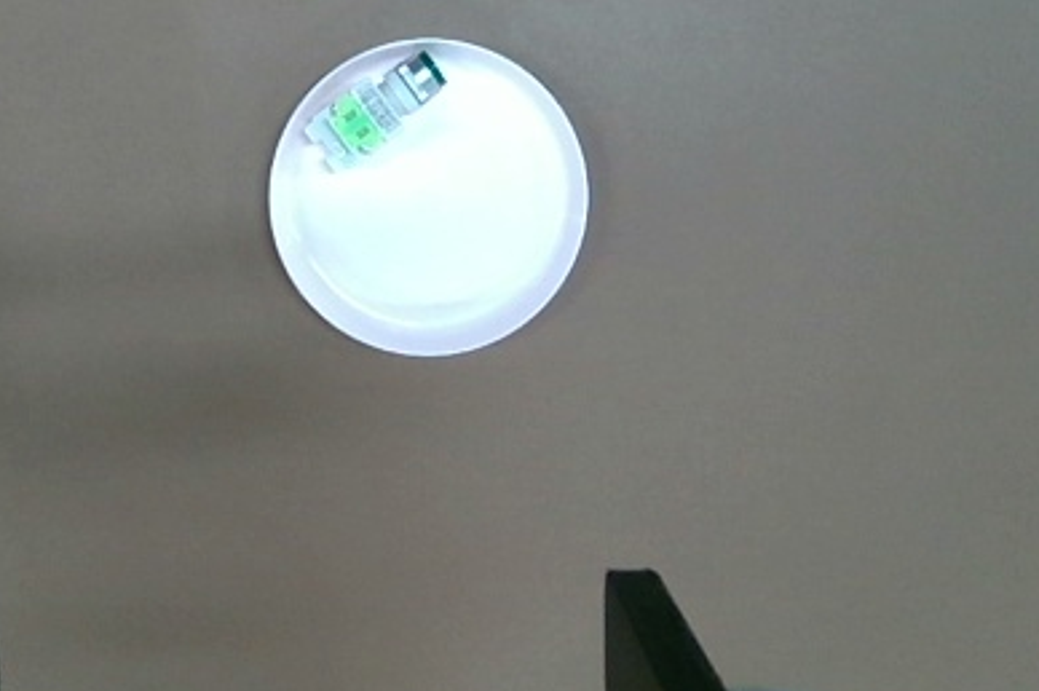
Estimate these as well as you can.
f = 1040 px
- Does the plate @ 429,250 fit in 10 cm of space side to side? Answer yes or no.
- No
